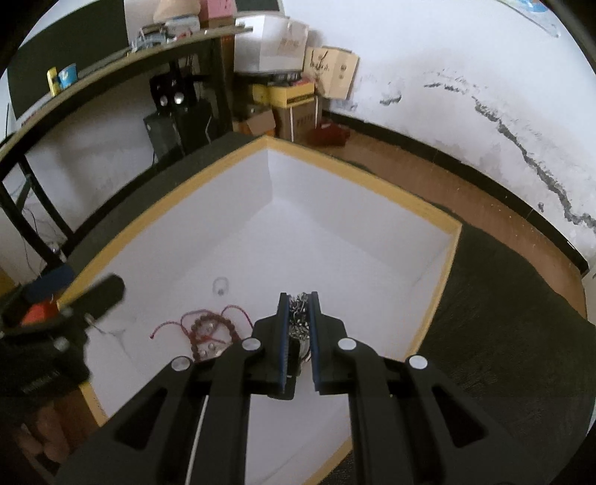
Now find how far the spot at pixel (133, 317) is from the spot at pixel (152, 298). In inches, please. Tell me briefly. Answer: Just about 1.5 inches.
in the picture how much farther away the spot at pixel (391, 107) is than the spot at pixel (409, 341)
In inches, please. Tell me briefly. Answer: Around 41.0 inches deeper.
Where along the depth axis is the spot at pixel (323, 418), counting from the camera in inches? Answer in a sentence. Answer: It's about 6.5 inches away.
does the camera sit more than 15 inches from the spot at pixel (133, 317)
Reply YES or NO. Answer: NO
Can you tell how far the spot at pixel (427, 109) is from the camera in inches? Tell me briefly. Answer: Roughly 40.5 inches.
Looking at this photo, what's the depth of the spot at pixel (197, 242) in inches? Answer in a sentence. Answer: That's 10.1 inches.
